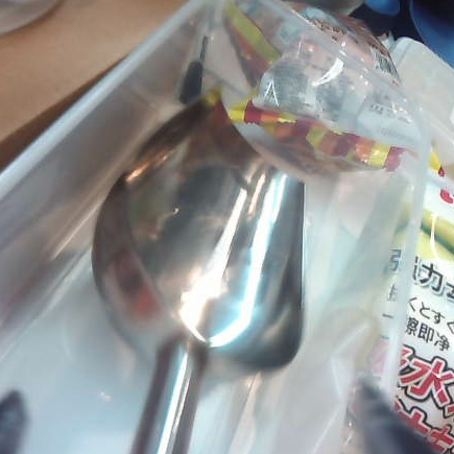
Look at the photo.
The Euclidean distance from the gripper fingertips to the metal ice scoop at (202, 262) is 8.8 centimeters.
